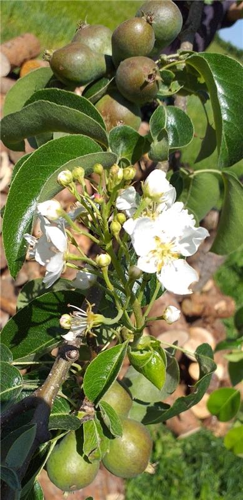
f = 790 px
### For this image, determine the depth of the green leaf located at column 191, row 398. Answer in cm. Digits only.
41.9

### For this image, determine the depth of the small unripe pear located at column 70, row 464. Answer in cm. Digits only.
39.8

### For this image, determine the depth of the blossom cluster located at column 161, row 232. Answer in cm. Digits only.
34.6

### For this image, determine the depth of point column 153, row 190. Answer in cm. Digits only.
34.3

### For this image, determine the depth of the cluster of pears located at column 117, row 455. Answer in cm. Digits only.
41.1

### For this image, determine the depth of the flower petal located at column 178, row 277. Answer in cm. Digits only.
35.3

